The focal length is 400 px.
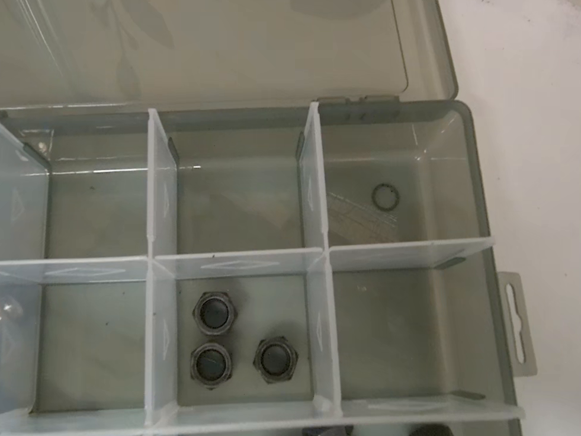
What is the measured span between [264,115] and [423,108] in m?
0.078

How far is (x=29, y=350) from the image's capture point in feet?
0.594

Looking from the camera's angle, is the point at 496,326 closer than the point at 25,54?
Yes

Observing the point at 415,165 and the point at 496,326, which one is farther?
the point at 415,165

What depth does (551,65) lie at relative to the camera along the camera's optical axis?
0.281 metres

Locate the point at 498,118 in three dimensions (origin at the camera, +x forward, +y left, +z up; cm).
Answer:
(26.5, -12.4, 5.4)

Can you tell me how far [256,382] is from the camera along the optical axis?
196 mm

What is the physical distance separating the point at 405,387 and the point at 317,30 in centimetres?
19.8

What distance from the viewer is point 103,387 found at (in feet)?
0.612

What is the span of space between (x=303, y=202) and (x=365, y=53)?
3.87 inches

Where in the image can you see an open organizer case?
(487, 347)

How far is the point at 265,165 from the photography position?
22.8 cm

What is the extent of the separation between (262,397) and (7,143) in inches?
6.59

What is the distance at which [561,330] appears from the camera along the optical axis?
229mm

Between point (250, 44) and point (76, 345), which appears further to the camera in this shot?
point (250, 44)

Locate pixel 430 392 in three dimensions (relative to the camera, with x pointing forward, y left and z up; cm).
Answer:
(20.7, -7.2, -8.5)

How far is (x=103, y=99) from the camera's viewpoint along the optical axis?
22.9 centimetres

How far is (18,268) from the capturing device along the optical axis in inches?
6.07
